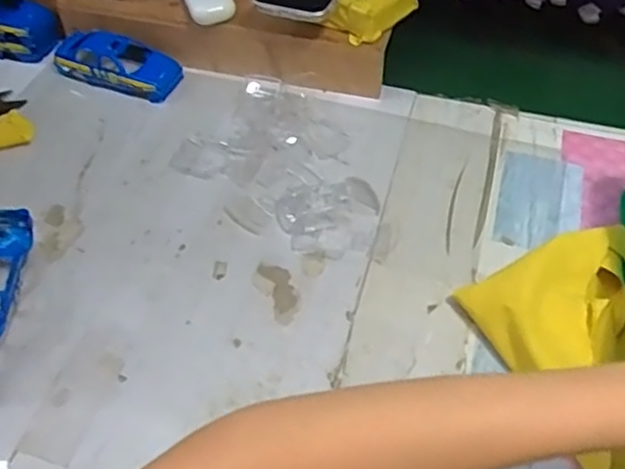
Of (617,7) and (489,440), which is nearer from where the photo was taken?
(489,440)

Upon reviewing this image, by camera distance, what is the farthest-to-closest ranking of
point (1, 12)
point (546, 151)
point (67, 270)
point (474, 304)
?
point (1, 12) → point (546, 151) → point (67, 270) → point (474, 304)

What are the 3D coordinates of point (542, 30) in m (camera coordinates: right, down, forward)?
(0.267, -0.236, 0.751)

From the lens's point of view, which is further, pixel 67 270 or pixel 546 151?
pixel 546 151

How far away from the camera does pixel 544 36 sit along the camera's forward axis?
29.56 inches

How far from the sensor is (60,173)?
0.604 m

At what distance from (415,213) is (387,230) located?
0.032 meters

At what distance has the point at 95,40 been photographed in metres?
0.690

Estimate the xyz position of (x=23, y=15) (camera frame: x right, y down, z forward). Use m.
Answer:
(-0.307, -0.233, 0.702)

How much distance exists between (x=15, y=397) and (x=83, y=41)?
37.6cm

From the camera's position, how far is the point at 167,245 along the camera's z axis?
56.1 centimetres

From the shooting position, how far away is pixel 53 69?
0.717m

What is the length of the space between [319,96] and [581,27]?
0.335 m

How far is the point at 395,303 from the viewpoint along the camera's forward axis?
1.706ft

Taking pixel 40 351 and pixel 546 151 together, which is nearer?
pixel 40 351

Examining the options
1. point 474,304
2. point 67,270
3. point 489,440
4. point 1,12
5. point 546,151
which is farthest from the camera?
point 1,12

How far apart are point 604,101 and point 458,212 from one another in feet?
0.917

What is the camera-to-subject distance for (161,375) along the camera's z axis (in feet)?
1.610

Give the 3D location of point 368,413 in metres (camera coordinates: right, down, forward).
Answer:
(0.026, 0.080, 0.318)

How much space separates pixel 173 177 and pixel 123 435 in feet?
0.758

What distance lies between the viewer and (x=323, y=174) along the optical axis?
1.956ft

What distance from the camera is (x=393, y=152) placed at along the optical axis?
24.41 inches

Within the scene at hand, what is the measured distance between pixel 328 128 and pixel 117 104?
8.50 inches
